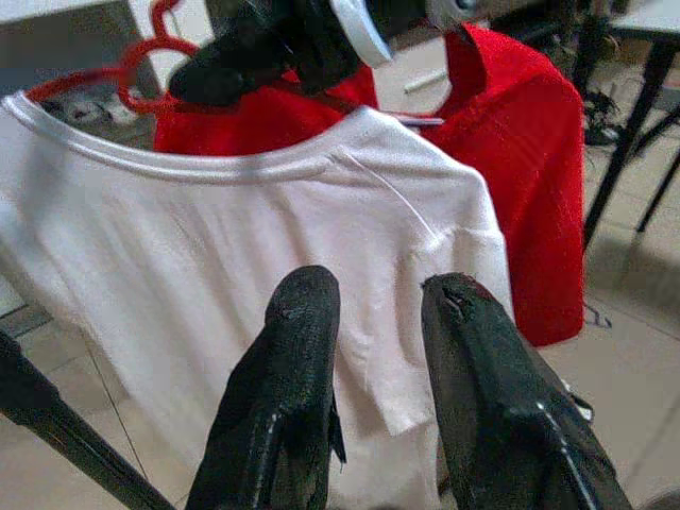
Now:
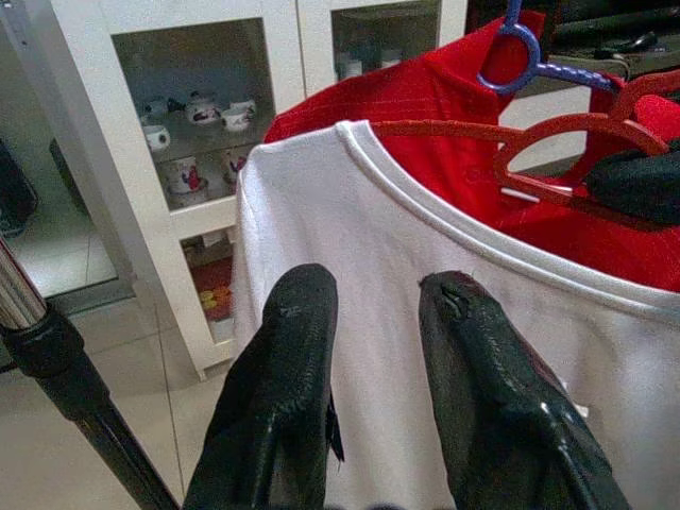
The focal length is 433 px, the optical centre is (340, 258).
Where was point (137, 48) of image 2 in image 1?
out of view
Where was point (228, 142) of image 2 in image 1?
[119, 137]
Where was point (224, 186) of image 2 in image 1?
hidden
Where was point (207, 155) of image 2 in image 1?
hidden
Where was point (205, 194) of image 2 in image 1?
hidden
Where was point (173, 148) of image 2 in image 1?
hidden
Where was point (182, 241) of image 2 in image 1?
hidden
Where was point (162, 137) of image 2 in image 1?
hidden
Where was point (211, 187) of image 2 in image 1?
hidden
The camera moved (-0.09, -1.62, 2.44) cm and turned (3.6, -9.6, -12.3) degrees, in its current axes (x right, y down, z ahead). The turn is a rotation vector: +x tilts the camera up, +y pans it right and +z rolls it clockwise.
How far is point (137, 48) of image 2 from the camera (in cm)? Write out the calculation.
In image 1: out of view, so can't triangulate
Depth ≈ 66.4 cm
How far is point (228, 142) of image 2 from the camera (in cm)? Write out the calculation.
In image 1: (119, 137)
Lens distortion: small
Corrected for the turn = (119, 137) rotated by (-3.6, 9.6, 12.3) degrees = (231, 139)
Disparity in x = 231 − 228 = 3 px, too small to triangulate
Depth ≈ 84.4 cm
